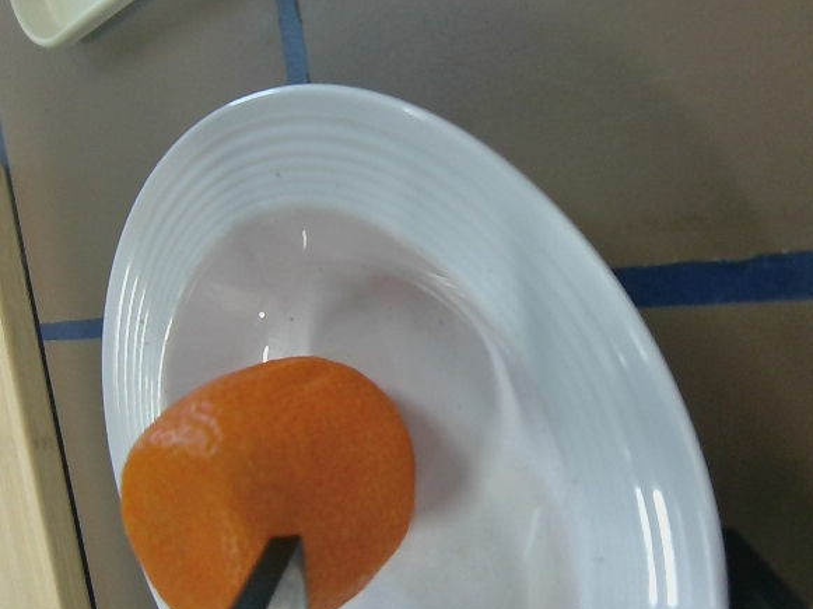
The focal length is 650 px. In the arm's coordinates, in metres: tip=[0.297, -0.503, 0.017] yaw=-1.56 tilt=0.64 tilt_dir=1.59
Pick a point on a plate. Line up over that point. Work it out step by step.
Plate: pixel (330, 221)
Spot straight below the gripper: (526, 525)
Offset right in the picture ≈ -0.046 m
Offset up in the picture ≈ 0.081 m
Picture right, in the arm's axes = (cos(yaw), sin(yaw)) = (cos(-1.56), sin(-1.56)) = (0.011, -1.000)
Picture up, in the arm's axes = (-sin(yaw), cos(yaw)) = (1.000, 0.011)
Move = offset right × picture right + offset up × picture up = -0.046 × (0.011, -1.000) + 0.081 × (1.000, 0.011) = (0.080, 0.047) m
New position = tip + move = (0.297, -0.503) + (0.080, 0.047) = (0.377, -0.456) m
Length of the move = √(0.080² + 0.047²) = 0.093 m
Lined up to begin with (within 0.02 m)? 0.093 ≥ 0.02, so no
